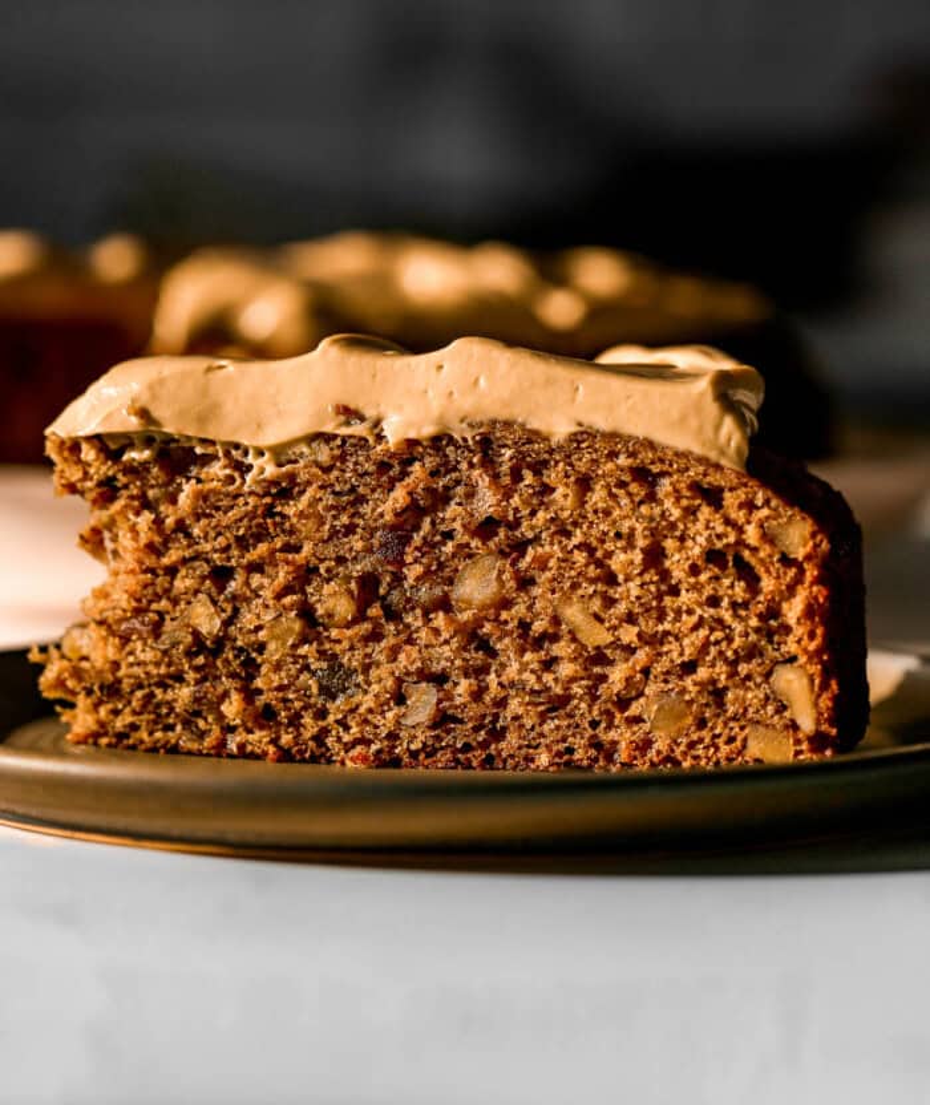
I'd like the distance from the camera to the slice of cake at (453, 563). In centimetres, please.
34.0 cm

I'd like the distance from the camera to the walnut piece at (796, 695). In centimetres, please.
32.9 cm

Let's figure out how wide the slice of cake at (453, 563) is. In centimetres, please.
5.6 cm

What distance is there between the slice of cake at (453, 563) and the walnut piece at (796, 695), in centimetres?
4.9 cm

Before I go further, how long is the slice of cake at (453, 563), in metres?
0.104 m

